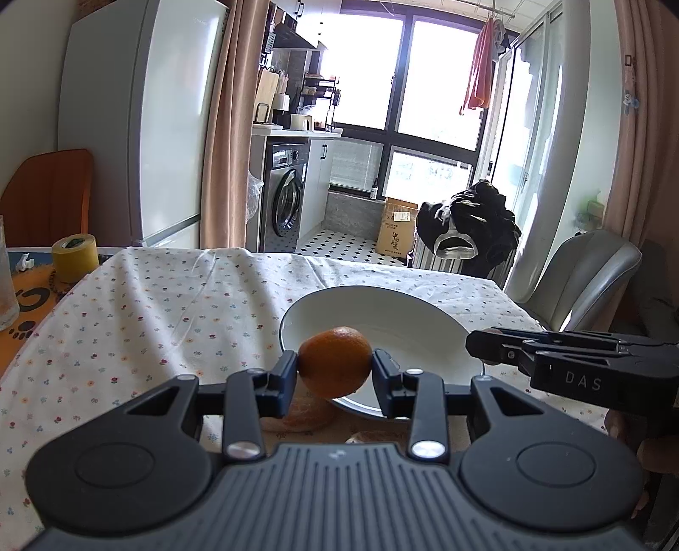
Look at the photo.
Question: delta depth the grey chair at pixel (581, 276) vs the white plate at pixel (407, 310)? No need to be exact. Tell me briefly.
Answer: Around 54 centimeters, I think.

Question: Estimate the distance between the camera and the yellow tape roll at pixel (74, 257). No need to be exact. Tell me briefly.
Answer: Somewhere near 34 centimeters.

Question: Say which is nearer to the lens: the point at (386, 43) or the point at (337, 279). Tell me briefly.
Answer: Going with the point at (337, 279).

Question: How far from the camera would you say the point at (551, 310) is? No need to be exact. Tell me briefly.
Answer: Maybe 107 centimeters.

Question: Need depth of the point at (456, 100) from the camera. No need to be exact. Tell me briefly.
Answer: About 223 centimeters.

